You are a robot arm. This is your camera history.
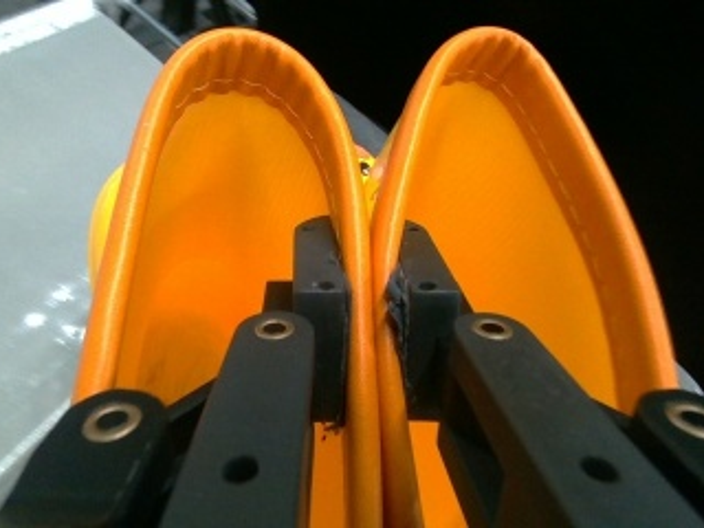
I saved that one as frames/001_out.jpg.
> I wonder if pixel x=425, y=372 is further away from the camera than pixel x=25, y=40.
No.
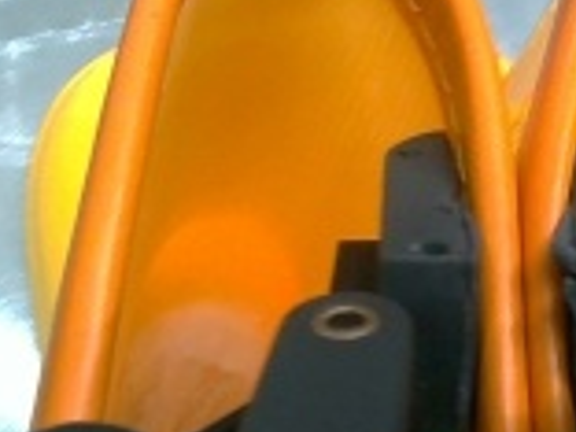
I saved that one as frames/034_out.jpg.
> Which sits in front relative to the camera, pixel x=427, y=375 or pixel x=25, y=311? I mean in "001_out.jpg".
Pixel x=427, y=375.
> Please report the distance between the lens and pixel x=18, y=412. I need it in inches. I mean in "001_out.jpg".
10.5 inches.
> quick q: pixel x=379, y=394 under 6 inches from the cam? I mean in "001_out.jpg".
Yes.
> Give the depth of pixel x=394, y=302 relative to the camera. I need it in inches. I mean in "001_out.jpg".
3.6 inches.
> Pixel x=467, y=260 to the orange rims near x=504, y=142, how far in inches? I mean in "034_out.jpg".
0.9 inches.
